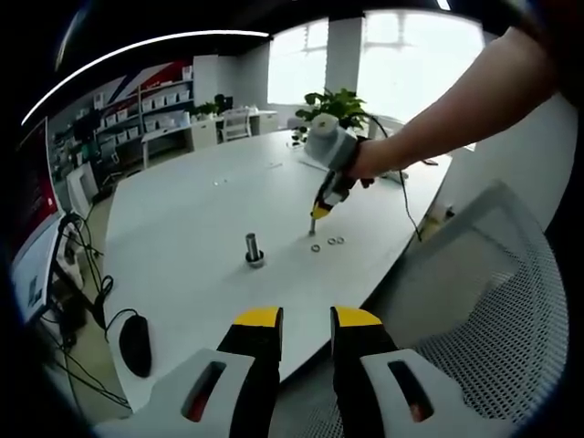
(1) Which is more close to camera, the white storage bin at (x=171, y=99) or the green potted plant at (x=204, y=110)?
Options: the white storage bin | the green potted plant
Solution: the green potted plant
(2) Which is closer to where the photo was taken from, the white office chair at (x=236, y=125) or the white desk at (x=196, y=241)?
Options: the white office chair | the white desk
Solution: the white desk
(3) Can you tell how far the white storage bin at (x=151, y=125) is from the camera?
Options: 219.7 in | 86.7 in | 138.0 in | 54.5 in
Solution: 138.0 in
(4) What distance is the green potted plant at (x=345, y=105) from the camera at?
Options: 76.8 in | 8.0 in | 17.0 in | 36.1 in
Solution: 36.1 in
